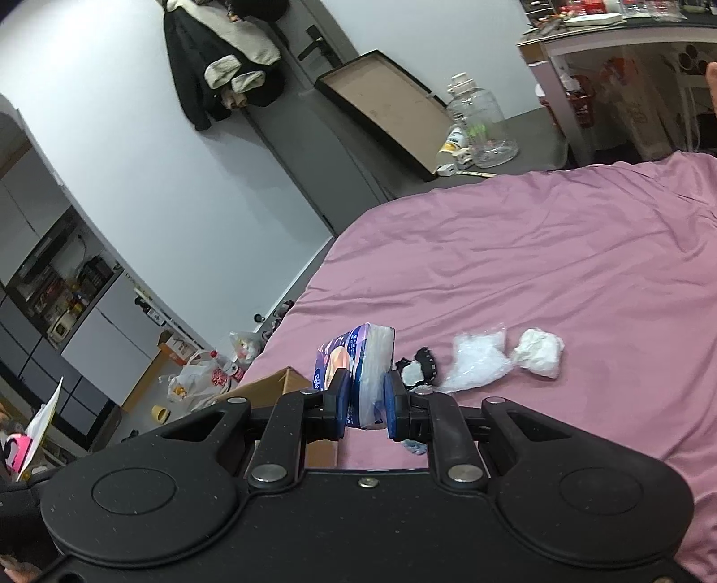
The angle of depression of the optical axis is 30°.
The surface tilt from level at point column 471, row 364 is 11°.
